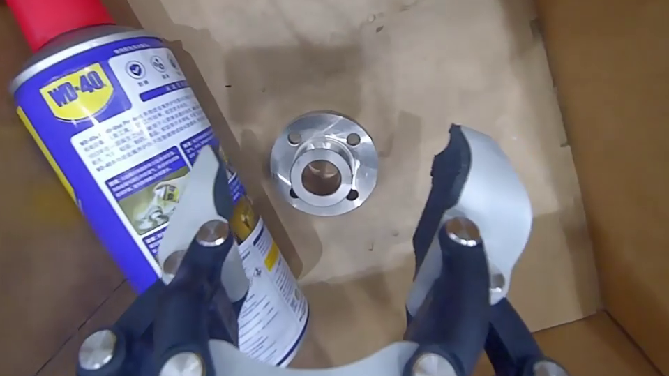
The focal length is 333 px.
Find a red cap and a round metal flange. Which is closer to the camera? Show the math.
Red cap: at (57, 3), depth ≈ 12.0 cm
Round metal flange: at (322, 172), depth ≈ 16.9 cm
Depths: 12.0 < 16.9
Closer to the camera: red cap
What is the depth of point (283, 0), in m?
0.155
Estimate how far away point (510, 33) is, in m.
0.151
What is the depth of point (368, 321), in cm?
20.5
